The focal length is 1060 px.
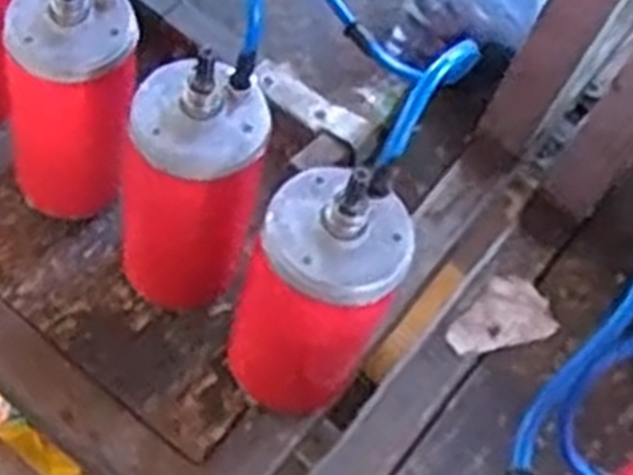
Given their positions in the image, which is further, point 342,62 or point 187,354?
point 342,62

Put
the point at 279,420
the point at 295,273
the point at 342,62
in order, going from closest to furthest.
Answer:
the point at 295,273
the point at 279,420
the point at 342,62

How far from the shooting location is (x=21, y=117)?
64.1 centimetres

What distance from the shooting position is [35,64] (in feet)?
1.882

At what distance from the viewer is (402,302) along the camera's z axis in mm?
736

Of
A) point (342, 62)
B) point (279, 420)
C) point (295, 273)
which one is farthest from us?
point (342, 62)

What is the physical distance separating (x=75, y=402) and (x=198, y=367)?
80 mm

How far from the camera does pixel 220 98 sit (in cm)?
56.0

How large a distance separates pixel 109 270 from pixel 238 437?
0.449 ft

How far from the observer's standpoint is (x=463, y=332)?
715 mm

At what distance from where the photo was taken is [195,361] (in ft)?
2.224

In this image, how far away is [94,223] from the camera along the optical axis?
2.326ft

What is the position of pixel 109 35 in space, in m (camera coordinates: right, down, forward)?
(-0.115, -0.112, 0.578)

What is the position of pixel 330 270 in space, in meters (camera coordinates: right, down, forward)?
(0.006, 0.016, 0.532)

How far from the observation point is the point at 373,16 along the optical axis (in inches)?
33.68

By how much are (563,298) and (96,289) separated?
1.032 ft

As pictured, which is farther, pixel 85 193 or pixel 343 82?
pixel 343 82

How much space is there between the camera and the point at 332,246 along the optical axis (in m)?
0.536

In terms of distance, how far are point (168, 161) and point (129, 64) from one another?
8.3cm

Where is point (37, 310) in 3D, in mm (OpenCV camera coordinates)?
(-179, 48, 672)

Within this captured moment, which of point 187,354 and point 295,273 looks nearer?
point 295,273

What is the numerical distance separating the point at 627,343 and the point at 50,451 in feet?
2.843

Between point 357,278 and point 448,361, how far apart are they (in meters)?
0.192
